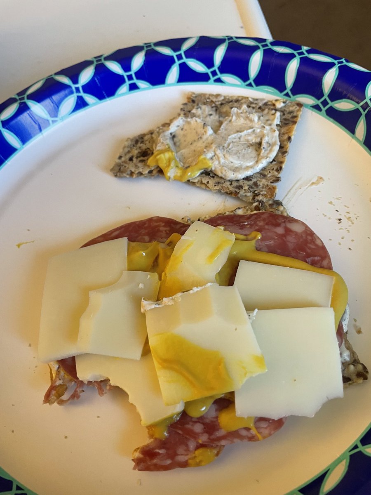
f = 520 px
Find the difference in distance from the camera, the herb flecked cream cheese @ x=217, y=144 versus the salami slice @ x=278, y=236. About 4.5 centimeters
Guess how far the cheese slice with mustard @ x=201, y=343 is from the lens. About 20.9 centimeters
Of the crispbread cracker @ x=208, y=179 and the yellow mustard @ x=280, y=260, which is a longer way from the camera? The crispbread cracker
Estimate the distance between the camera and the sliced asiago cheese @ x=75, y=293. About 24.2 centimeters
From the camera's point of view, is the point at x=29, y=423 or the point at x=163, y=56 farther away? The point at x=163, y=56
